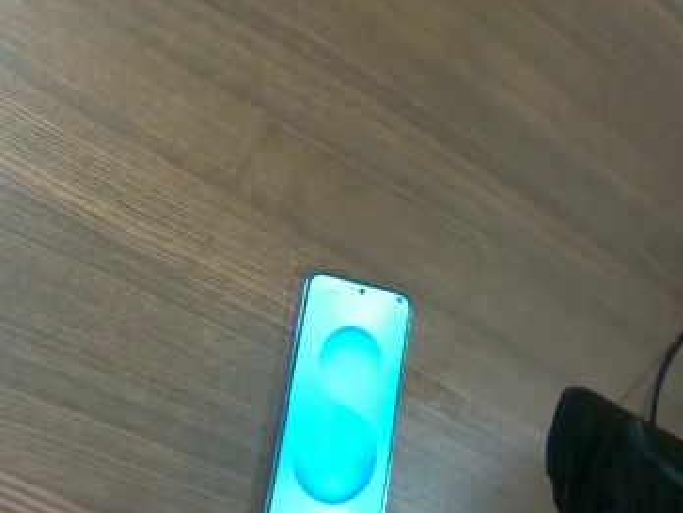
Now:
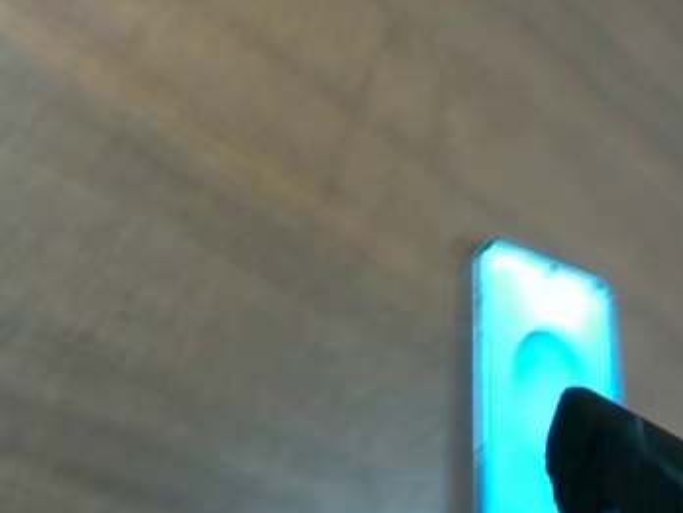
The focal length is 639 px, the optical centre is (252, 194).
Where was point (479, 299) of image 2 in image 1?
[305, 309]
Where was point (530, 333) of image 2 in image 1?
[339, 329]
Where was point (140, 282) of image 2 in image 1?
[81, 305]
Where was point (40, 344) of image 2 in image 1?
[27, 339]
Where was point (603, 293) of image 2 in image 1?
[402, 304]
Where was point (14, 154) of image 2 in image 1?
[14, 241]
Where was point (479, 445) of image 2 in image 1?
[291, 395]
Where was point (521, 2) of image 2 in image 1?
[393, 81]
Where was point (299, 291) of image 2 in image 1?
[177, 307]
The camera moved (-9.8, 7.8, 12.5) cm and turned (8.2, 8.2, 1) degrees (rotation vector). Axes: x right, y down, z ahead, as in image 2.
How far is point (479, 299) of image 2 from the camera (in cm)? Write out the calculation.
Match in image 1: (305, 309)
Lens distortion: small
With the camera's turn undone = (305, 309) rotated by (-8.2, -8.2, -1) degrees = (216, 406)
Disparity in x = 216 - 479 = -263 px
Pixels from centre = 216 - 252 = -36 px
Depth = (focal length * move right - pixels from centre * move ahead) / disparity = (639 * (-9.8) - (-36) * 12.5) / (-263) = (-6262.2 - (-450)) / (-263) = -5812.2 / (-263) = 22.1 cm
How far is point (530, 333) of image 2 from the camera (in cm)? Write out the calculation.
Match in image 1: (339, 329)
Lens distortion: small
With the camera's turn undone = (339, 329) rotated by (-8.2, -8.2, -1) degrees = (252, 426)
Disparity in x = 252 - 530 = -278 px
Pixels from centre = 252 - 252 = 0 px
Depth = (focal length * move right - pixels from centre * move ahead) / disparity = (639 * (-9.8) - 0 * 12.5) / (-278) = (-6262.2 - 0) / (-278) = -6262.2 / (-278) = 22.5 cm
